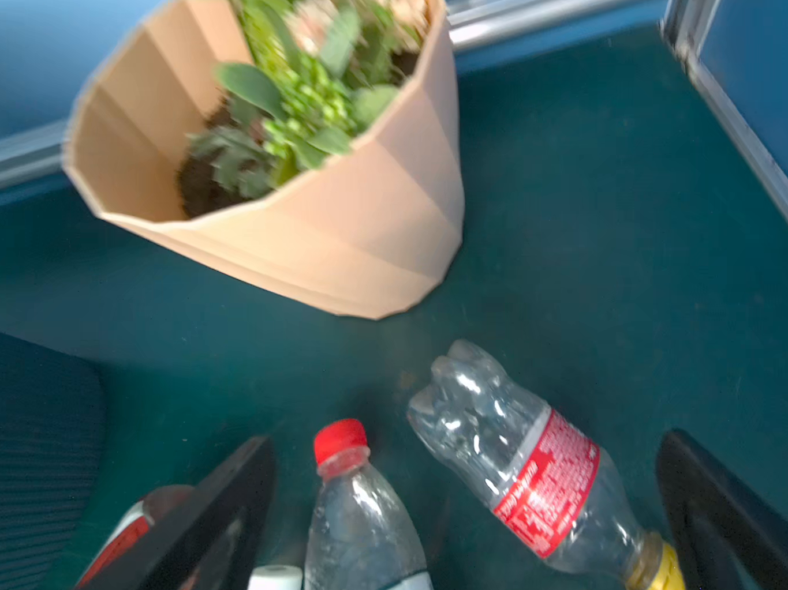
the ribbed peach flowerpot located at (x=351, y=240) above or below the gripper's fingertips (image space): above
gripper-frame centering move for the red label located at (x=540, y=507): right: 1.7 inches, then down: 4.2 inches
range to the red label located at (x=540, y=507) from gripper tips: 5.0 inches
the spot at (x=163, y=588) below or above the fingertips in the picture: below
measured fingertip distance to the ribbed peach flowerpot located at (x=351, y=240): 4.6 inches
